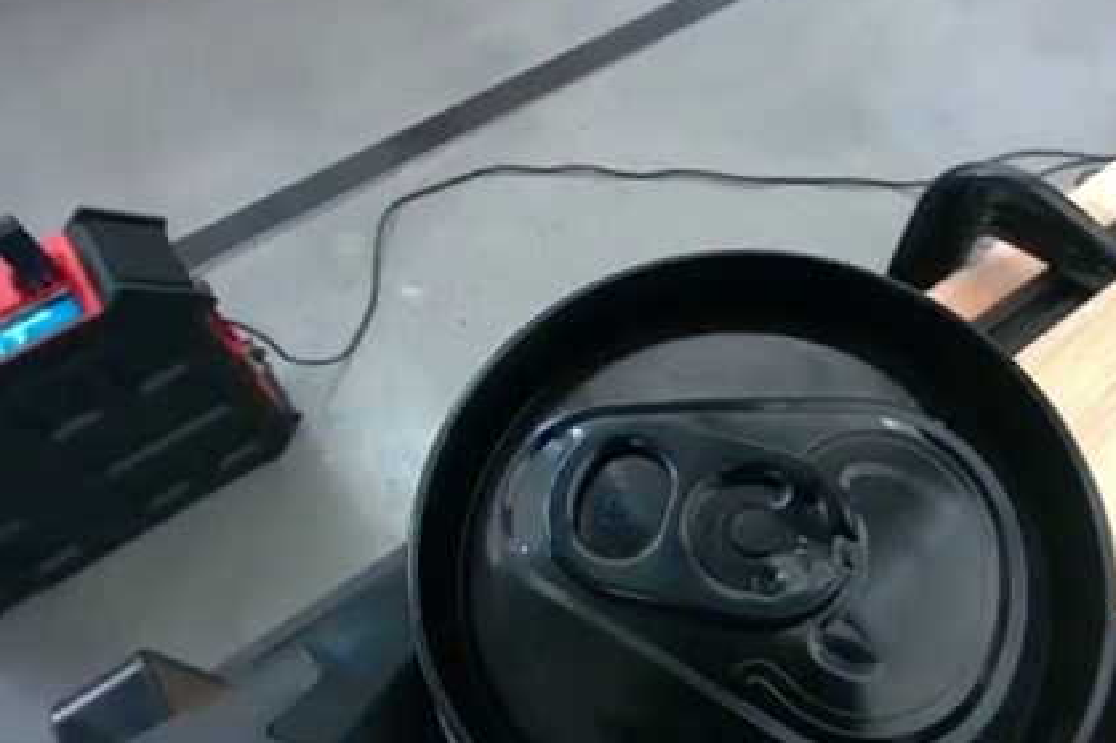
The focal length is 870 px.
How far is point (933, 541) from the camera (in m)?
0.077
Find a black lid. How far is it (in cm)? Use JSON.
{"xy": [733, 643], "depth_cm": 7.1}
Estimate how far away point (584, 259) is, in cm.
141.3
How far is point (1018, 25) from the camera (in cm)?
165.7
